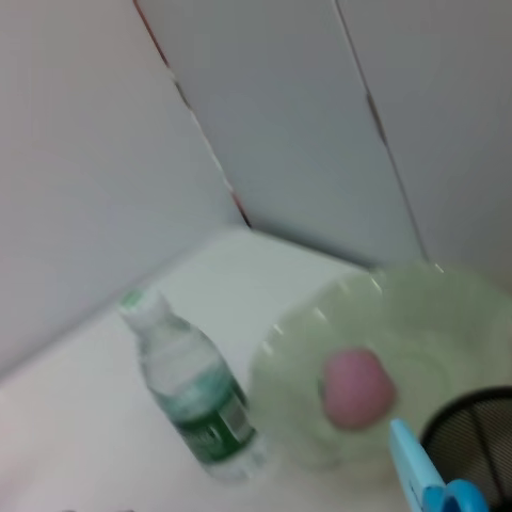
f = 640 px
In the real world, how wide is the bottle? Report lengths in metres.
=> approximately 0.058 m
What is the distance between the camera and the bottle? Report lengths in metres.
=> approximately 0.473 m
